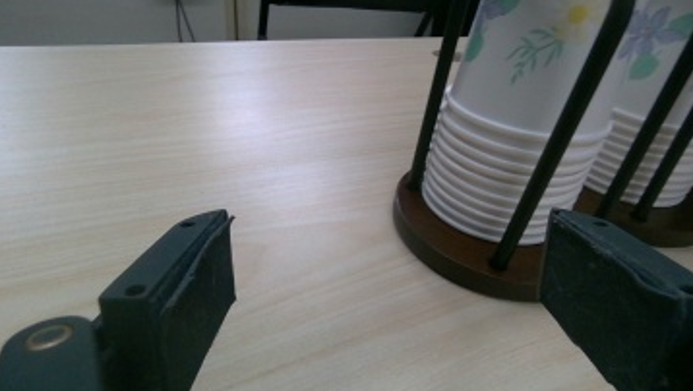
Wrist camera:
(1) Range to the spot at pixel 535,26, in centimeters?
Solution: 14.9 cm
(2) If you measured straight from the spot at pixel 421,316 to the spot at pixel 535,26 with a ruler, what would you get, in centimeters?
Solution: 11.5 cm
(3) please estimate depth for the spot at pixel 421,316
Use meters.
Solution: 0.167 m
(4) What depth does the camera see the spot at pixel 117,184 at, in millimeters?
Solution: 222 mm
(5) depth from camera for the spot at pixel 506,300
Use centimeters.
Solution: 17.8 cm
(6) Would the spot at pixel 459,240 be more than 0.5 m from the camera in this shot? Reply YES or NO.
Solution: NO
